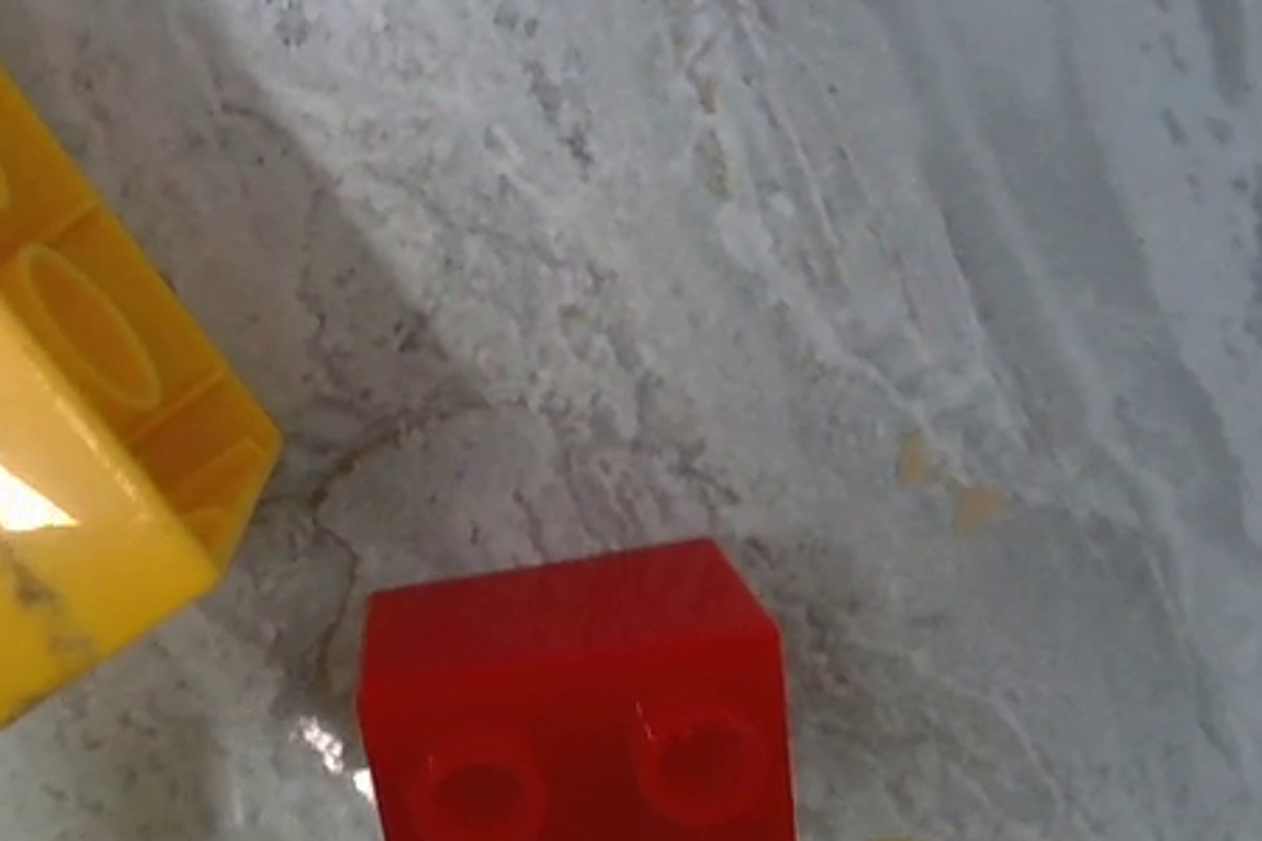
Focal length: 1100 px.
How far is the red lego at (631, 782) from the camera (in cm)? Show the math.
Real span ≈ 3.0 cm
Edge pixels: (382, 823), (787, 758)
Span in the image = √((787 − 382)² + (823 − 758)²) = 410 px
Distance from the camera = focal length × real span ÷ span in the image = 1100 × 3.0 ÷ 410 = 8.0 cm
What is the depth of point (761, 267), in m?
0.090
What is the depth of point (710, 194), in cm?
8.8
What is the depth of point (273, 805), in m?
0.102
